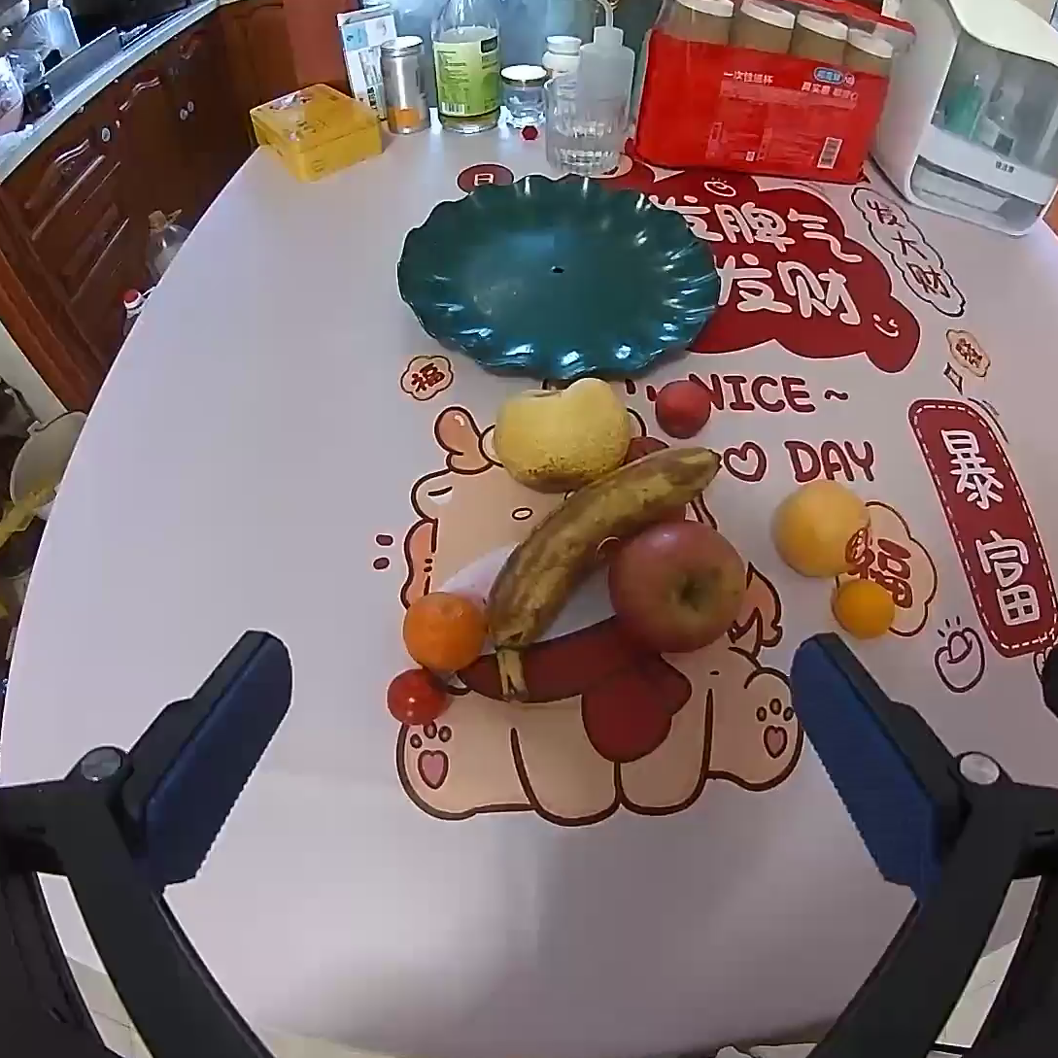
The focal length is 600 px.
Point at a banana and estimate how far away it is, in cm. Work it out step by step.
Location: (545, 566)
Endpoints: (496, 650), (670, 448)
Size in the image = √((670 − 496)² + (650 − 448)²) = 267 px
Physical size ≈ 13.2 cm
Distance from the camera = focal length × physical size ÷ size in the image = 600 × 13.2 ÷ 267 = 29.7 cm
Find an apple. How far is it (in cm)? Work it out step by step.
Location: (674, 584)
Endpoints: (608, 587), (745, 587)
Size in the image = 745 − 608 = 137 px
Physical size ≈ 6.5 cm
Distance from the camera = focal length × physical size ÷ size in the image = 600 × 6.5 ÷ 137 = 28.5 cm
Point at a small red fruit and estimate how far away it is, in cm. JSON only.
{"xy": [685, 404], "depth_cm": 35.1}
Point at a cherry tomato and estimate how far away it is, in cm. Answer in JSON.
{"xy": [416, 699], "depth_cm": 26.3}
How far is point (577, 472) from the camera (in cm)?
30.5
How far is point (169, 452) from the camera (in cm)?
36.3
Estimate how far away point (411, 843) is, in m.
0.24
